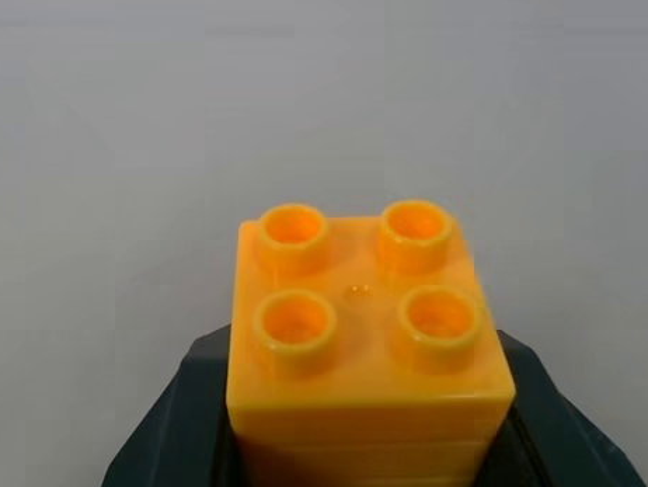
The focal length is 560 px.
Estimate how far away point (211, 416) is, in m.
0.064
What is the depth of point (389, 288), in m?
0.072
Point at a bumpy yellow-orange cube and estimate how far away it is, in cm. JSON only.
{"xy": [370, 392], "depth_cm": 6.1}
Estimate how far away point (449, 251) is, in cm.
7.5
